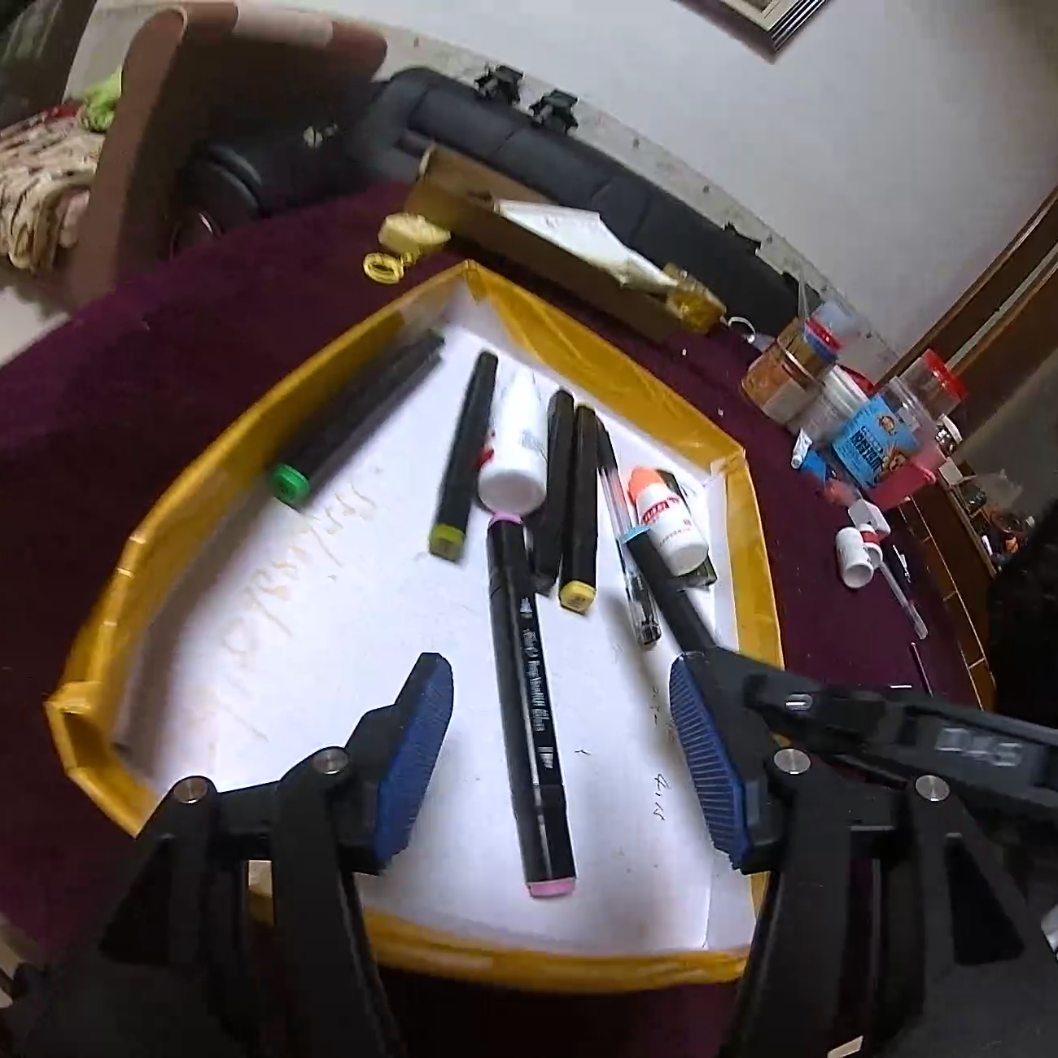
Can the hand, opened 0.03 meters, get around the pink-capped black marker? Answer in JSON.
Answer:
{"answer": true}
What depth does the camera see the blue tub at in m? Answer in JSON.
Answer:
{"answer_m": 0.555}
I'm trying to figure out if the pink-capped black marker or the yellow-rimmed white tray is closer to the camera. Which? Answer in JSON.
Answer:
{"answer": "pink-capped black marker"}
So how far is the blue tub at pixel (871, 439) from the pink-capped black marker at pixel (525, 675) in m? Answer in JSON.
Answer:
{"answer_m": 0.597}
